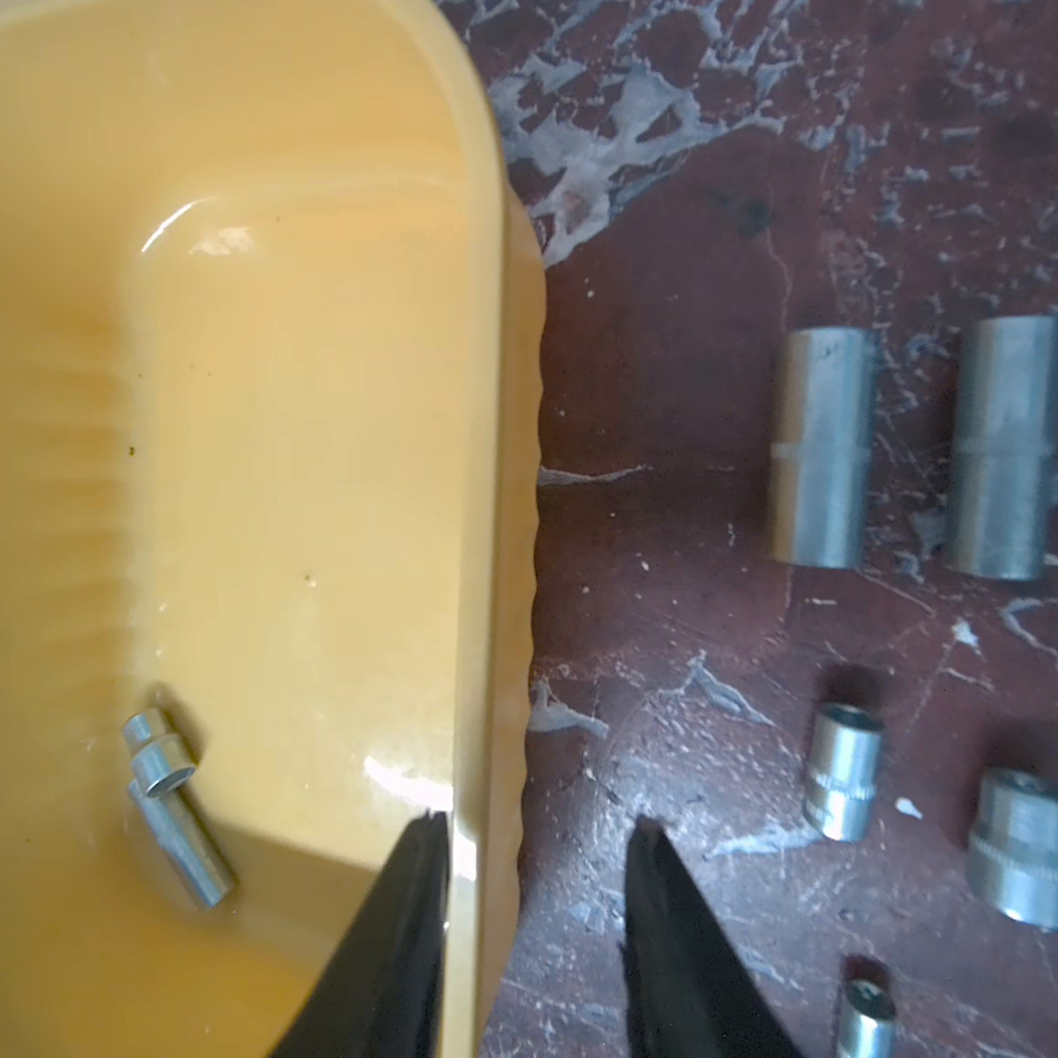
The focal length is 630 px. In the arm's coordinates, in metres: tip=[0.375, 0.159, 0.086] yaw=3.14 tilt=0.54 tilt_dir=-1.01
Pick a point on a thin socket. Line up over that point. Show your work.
Thin socket: at (1009, 380)
Spot straight below the gripper: (618, 696)
Gap right in the picture ~ 0.079 m
Gap up in the picture ~ 0.071 m
Picture right, in the arm's axes = (cos(yaw), sin(yaw)) = (cos(3.14), sin(3.14)) = (-1.000, 0.002)
Picture up, in the arm's axes = (-sin(yaw), cos(yaw)) = (-0.002, -1.000)
Move = gap right * picture right + gap up * picture up = 0.079 * (-1.000, 0.002) + 0.071 * (-0.002, -1.000) = (-0.079, -0.071) m
New position = tip + move = (0.375, 0.159) + (-0.079, -0.071) = (0.296, 0.088) m
Distance to move = sqrt((-0.079)**2 + (-0.071)**2) = 0.106 m
Already lined up (within 0.02 m)? 0.106 >= 0.02, so no
